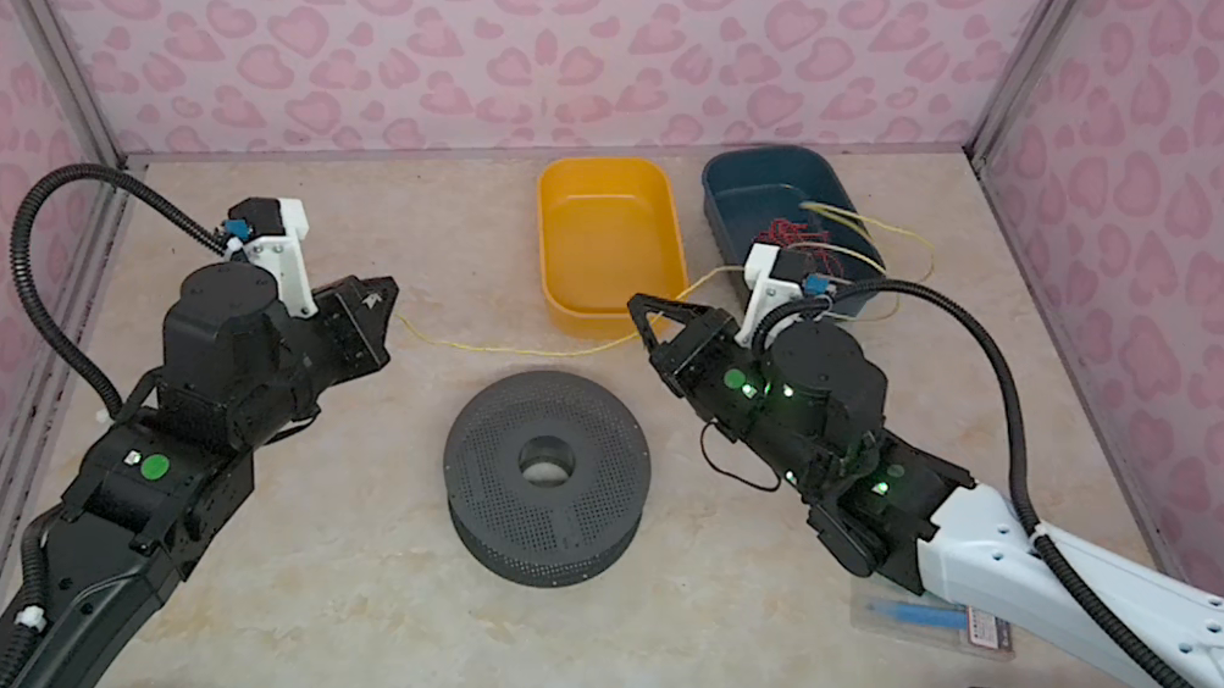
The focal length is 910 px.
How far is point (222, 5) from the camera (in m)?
1.085
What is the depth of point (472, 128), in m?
1.230
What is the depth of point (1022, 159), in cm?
119.5
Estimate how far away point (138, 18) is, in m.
1.095
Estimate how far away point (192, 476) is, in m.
0.509
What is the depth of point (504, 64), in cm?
115.4
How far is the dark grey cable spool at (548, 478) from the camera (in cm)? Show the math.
Physical size ≈ 20.9 cm
Edges: (548, 369), (548, 587)
Apparent size = 587 − 369 = 218 px
Distance from the camera = focal length × physical size ÷ apparent size = 910 × 20.9 ÷ 218 = 87.2 cm
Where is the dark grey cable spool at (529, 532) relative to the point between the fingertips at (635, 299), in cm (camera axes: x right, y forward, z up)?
-8.8, 6.4, -21.8
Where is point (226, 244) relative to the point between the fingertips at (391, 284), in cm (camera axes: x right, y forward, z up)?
-9.6, -12.1, 3.4
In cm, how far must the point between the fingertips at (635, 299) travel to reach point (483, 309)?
33.8
